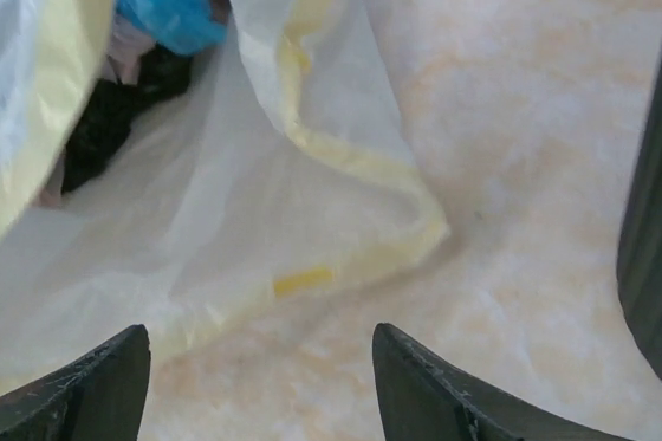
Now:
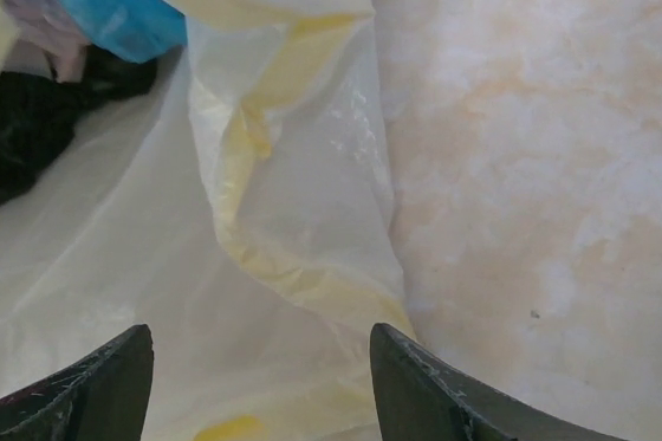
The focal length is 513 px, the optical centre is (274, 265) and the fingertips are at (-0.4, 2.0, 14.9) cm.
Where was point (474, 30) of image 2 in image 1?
[421, 28]
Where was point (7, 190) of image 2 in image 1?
[85, 174]
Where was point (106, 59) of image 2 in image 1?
[156, 64]
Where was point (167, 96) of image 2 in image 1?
[200, 91]
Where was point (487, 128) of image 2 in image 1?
[435, 94]
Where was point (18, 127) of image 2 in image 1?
[93, 123]
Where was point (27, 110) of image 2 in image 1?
[100, 109]
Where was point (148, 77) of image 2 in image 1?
[184, 80]
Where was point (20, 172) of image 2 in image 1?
[96, 158]
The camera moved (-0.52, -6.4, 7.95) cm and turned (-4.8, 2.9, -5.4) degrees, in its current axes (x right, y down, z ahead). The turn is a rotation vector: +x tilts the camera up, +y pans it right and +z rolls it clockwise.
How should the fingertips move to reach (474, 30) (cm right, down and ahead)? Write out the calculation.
Match in image 1: (421, 28)
Lens distortion: small
With the camera's turn undone = (421, 28) rotated by (4.8, -2.9, 5.4) degrees = (423, -8)
Shift in x = 423 - 474 = -51 px
Pixels from centre = 423 - 274 = 149 px
Depth = (focal length * move right - pixels from centre * move ahead) / shift = (513 * (-0.52) - 149 * 7.95) / (-51) = (-266.76 - 1184.55) / (-51) = -1451.31 / (-51) = 28.5 cm
Right of the camera: about 11.2 cm
Down from the camera: about -13.2 cm
Offset = (right, down, depth) - fingertips = (11.2, -13.2, 28.5) - (-0.4, 2.0, 14.9) = (11.6, -15.2, 13.6) cm
Between the fingers? no
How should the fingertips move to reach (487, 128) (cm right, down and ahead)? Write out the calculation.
Match in image 1: (435, 94)
Lens distortion: small
With the camera's turn undone = (435, 94) rotated by (4.8, -2.9, 5.4) degrees = (429, 63)
Shift in y = 63 - 128 = -65 px
Pixels from centre = 63 - 265 = -202 px
Depth = (focal length * move down - pixels from centre * move ahead) / shift = (513 * (-6.4) - (-202) * 7.95) / (-65) = (-3283.2 - (-1605.9)) / (-65) = -1677.3 / (-65) = 25.8 cm
Right of the camera = (x - centre x) * depth / focal length = (487 - 274) * 25.8 / 513 = 10.7 cm
Down from the camera = (y - centre y) * depth / focal length = (128 - 265) * 25.8 / 513 = -6.9 cm
Offset = (right, down, depth) - fingertips = (10.7, -6.9, 25.8) - (-0.4, 2.0, 14.9) = (11.1, -8.9, 10.9) cm
Between the fingers? no
